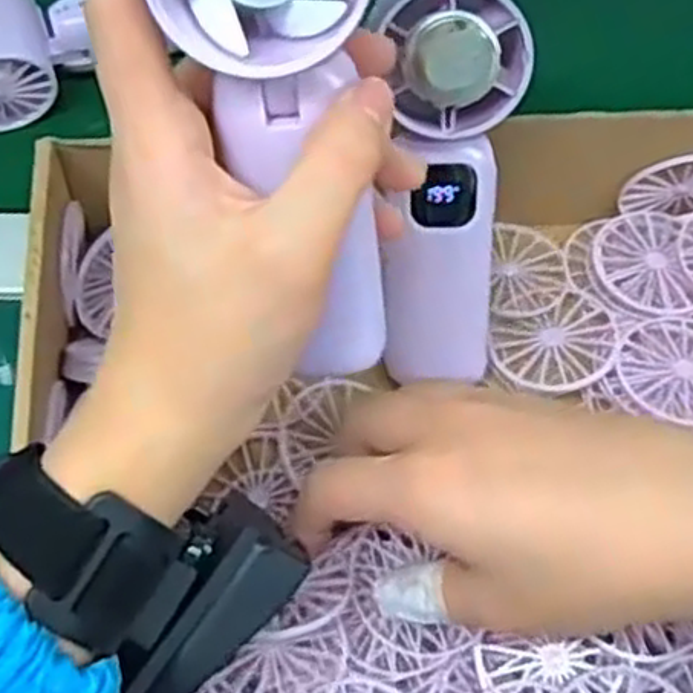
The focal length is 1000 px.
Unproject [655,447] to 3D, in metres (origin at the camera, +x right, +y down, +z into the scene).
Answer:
(0.086, 0.027, 0.296)

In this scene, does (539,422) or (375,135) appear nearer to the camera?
(375,135)

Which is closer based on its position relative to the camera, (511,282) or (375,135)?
(375,135)

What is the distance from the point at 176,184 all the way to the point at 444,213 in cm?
15.3

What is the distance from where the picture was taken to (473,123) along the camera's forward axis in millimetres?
347

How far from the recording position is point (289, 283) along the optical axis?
0.792 feet

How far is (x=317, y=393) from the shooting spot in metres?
0.405

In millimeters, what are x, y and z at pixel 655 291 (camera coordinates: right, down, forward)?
(127, -24, 427)

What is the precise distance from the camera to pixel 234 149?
26.2 centimetres

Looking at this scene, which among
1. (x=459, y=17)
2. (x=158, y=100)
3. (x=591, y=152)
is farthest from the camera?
(x=591, y=152)

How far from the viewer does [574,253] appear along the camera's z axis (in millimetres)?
444

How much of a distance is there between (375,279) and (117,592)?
111mm

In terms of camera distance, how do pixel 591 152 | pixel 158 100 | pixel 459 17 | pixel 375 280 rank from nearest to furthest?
1. pixel 158 100
2. pixel 375 280
3. pixel 459 17
4. pixel 591 152

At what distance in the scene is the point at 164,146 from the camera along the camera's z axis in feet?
0.792

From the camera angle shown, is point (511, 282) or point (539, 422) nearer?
point (539, 422)

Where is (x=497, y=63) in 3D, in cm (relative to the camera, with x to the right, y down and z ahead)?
(5.2, -9.7, 33.7)

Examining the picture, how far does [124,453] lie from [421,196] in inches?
6.39

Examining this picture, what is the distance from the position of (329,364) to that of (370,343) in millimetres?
15

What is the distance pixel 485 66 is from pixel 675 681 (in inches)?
8.29

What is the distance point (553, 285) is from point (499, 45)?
0.404ft

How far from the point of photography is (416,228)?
37.4 centimetres

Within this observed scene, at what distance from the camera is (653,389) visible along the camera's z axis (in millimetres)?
402

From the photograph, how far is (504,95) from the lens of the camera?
13.45 inches
